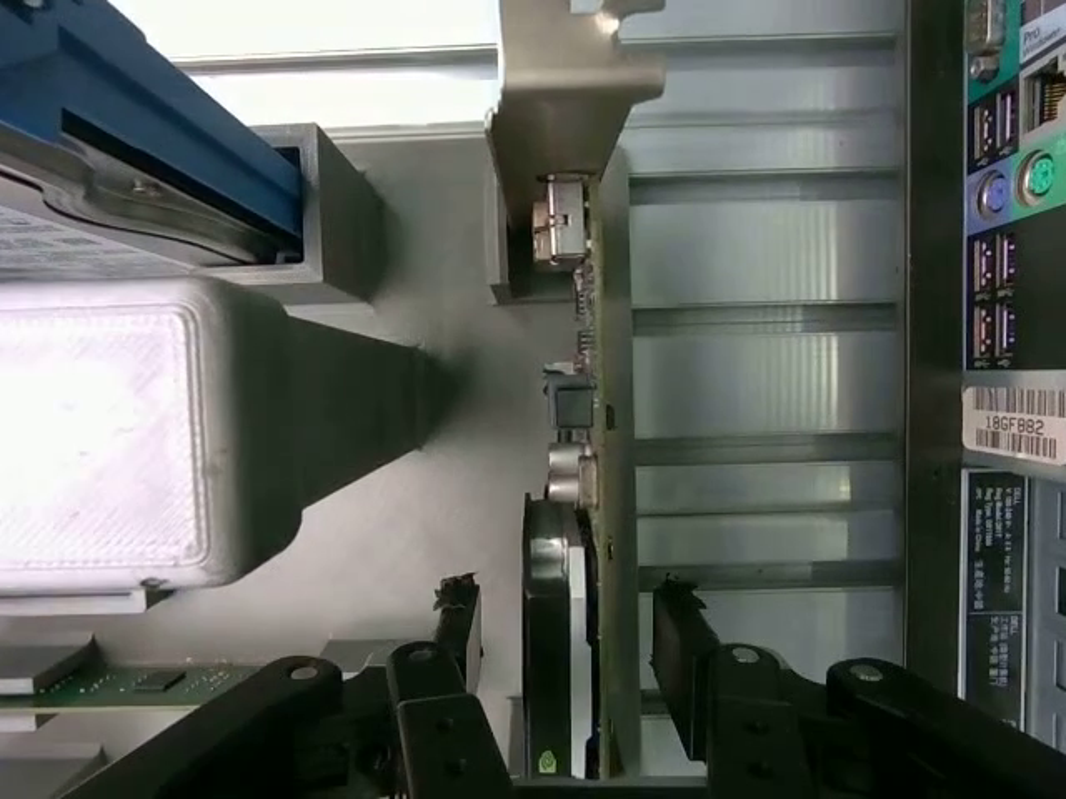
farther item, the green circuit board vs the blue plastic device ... green circuit board
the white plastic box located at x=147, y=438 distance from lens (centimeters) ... 5.6
